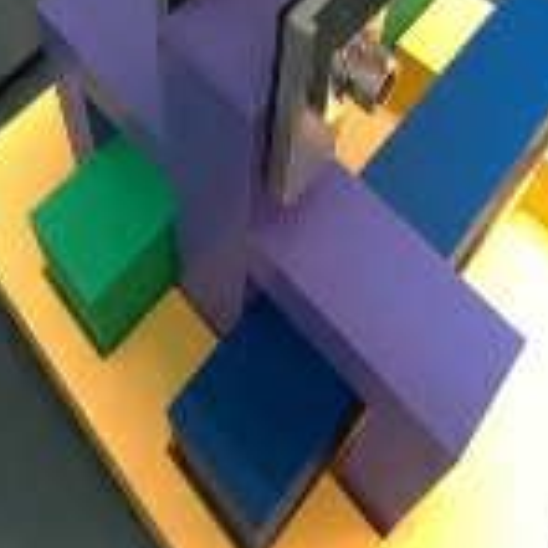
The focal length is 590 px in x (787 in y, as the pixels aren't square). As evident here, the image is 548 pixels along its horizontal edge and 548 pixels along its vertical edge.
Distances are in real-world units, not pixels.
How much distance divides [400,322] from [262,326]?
0.049 meters

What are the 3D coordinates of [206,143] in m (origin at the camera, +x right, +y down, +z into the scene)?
(-0.017, -0.024, 0.143)

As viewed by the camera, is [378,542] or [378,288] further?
[378,542]

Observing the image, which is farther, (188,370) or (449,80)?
(449,80)

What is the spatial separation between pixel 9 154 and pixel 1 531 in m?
0.117

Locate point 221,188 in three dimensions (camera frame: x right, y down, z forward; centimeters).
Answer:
(-1.4, -1.7, 15.0)

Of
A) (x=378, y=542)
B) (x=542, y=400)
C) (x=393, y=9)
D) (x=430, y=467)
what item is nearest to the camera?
(x=430, y=467)

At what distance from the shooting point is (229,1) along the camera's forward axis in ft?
0.443

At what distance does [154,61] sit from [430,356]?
10.1 centimetres

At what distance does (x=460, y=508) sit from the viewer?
0.189m

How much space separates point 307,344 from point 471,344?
0.165 ft

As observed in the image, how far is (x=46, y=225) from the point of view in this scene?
18.7 centimetres

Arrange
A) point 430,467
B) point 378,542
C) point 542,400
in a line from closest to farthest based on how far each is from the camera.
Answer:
1. point 430,467
2. point 378,542
3. point 542,400

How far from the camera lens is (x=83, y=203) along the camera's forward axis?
0.191 m

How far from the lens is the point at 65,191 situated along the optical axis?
0.193 metres

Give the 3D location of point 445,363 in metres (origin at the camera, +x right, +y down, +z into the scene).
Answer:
(0.039, 0.015, 0.141)

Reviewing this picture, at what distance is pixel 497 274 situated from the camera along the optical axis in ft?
0.734

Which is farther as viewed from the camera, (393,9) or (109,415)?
(393,9)

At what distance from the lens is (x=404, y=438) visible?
0.147 metres

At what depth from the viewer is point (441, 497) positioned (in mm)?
190

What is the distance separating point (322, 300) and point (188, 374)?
73mm

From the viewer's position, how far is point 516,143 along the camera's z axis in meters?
0.211
